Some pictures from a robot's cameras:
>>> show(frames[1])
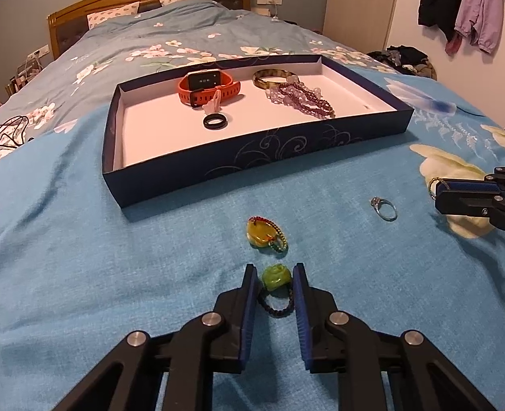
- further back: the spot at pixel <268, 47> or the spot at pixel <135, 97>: the spot at pixel <268, 47>
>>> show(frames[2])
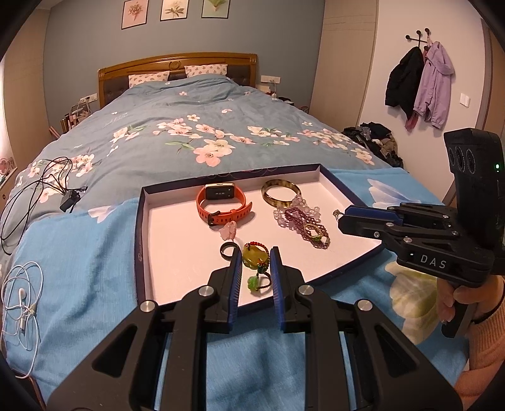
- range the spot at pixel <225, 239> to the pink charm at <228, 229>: 1.1 cm
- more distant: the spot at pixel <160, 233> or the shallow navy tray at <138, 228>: the spot at pixel <160, 233>
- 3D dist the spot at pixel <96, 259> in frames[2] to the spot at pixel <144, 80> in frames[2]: 194.0 cm
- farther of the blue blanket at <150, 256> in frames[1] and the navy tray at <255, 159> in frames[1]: the navy tray
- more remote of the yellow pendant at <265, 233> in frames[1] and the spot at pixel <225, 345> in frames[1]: the yellow pendant at <265, 233> in frames[1]
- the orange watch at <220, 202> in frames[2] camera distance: 27.1 cm
